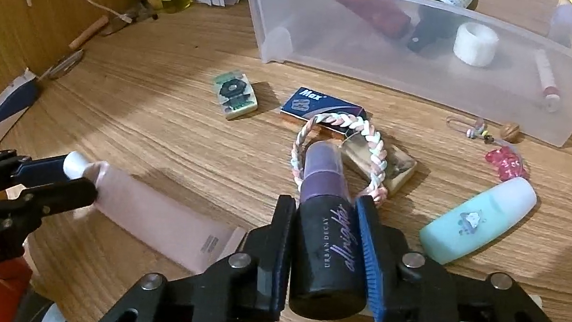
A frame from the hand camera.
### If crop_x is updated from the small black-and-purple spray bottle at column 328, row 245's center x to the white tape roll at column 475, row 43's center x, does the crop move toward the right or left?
Right.

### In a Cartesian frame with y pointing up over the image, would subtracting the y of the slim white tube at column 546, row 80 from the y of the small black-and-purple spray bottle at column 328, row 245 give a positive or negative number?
Negative.

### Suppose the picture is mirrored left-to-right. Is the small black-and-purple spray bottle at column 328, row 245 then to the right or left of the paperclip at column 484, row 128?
Right.

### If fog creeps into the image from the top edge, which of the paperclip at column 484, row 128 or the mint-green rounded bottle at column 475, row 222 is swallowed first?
The paperclip.

